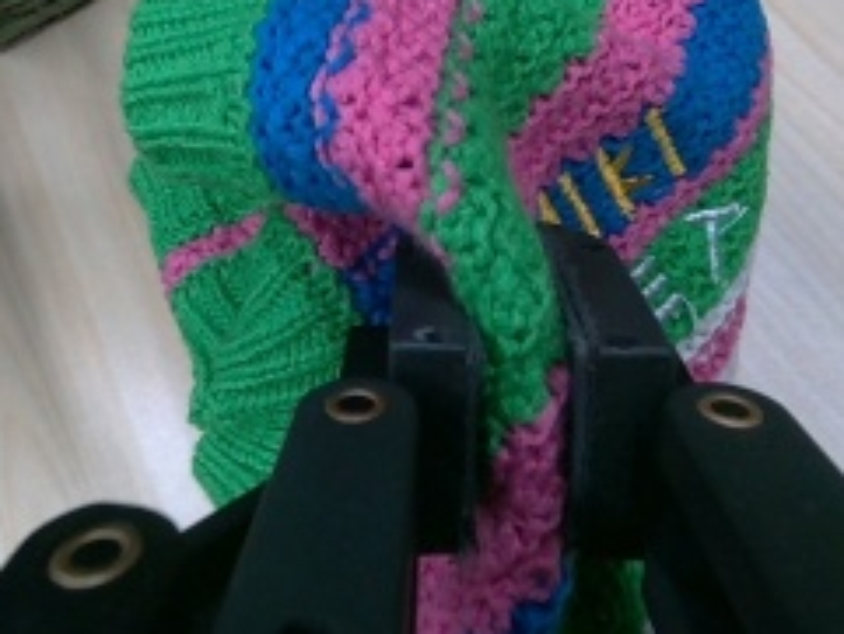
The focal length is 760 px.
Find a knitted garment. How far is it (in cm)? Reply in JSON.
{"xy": [446, 57], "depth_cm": 8.6}
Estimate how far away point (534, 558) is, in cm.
8.1
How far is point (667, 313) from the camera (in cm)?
11.8
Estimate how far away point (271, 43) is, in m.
0.090
